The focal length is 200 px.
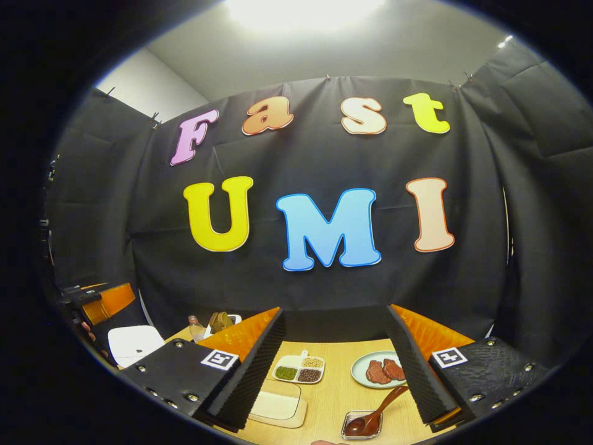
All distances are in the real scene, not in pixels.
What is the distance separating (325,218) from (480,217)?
649 millimetres

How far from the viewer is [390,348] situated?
1.683 feet

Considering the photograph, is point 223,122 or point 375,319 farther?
point 223,122

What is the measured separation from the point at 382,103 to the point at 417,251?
2.600 ft

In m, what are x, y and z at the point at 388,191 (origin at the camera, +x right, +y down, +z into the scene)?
(0.334, -0.134, 0.667)

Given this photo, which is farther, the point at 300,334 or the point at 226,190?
the point at 226,190

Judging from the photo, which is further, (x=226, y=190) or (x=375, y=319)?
(x=226, y=190)

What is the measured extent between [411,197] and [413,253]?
0.237 metres

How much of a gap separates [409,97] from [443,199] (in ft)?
2.130

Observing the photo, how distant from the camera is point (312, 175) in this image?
739 millimetres

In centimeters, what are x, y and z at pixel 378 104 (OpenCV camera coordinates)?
(35.6, -64.3, 72.5)

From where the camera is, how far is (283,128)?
0.795m

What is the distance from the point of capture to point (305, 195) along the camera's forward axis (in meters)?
0.733

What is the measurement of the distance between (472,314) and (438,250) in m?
0.400

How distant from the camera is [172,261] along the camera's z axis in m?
0.765

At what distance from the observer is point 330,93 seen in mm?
790

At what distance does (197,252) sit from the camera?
0.779 metres

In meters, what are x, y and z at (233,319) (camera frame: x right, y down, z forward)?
(-0.256, 0.408, 0.643)

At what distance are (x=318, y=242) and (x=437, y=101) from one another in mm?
1053

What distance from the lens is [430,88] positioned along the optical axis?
68.1 centimetres

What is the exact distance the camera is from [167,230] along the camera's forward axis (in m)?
0.774
